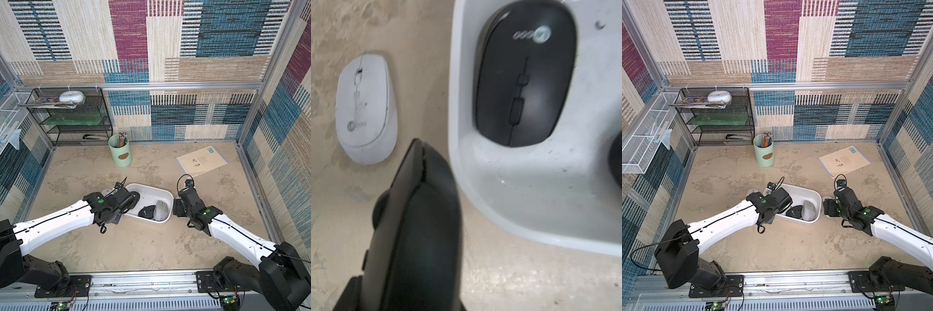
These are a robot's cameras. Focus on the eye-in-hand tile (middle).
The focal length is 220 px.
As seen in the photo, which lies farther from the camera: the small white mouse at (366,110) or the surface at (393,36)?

The surface at (393,36)

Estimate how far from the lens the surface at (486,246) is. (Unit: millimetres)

About 190 millimetres

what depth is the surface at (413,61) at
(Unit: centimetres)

About 19.9 centimetres

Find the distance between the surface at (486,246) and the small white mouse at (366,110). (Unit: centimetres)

About 14.7 centimetres

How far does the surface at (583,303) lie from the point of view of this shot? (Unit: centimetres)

About 18.5 centimetres

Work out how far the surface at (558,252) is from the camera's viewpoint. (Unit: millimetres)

About 187 millimetres

